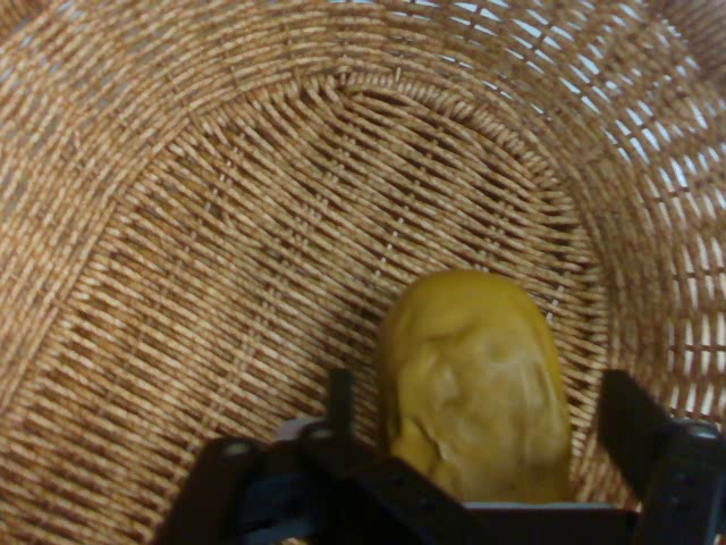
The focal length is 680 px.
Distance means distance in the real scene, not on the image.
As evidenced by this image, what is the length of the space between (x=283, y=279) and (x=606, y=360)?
115mm

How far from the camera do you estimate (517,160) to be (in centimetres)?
24.7

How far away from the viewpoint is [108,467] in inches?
9.00

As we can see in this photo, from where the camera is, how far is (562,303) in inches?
9.47

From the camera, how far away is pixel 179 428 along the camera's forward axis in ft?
0.758

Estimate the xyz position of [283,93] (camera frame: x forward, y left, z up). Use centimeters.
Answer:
(24.9, 2.9, 6.5)

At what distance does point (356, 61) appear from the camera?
0.247 meters

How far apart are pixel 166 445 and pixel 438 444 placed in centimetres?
10.7

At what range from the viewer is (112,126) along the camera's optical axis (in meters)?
0.233

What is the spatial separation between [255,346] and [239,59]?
0.329 feet

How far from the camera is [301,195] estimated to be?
24.4 cm

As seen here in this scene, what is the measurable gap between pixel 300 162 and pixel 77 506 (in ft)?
0.451

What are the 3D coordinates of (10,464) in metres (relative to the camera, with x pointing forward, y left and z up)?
(0.226, 0.115, -0.063)

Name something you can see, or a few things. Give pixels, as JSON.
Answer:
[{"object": "yellow-brown potato", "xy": [472, 340]}]

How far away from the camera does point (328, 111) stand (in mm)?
249
